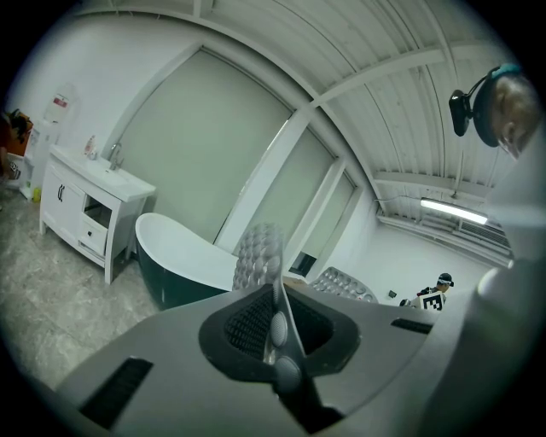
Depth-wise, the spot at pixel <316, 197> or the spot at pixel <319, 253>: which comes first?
The spot at pixel <316, 197>
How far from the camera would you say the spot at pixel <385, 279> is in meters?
~2.31 m
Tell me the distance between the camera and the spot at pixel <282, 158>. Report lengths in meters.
~1.44 m
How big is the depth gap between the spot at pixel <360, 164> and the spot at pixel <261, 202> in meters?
~0.42 m
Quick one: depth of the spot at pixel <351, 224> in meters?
~2.30 m
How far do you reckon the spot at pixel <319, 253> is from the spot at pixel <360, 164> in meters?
~1.87 m
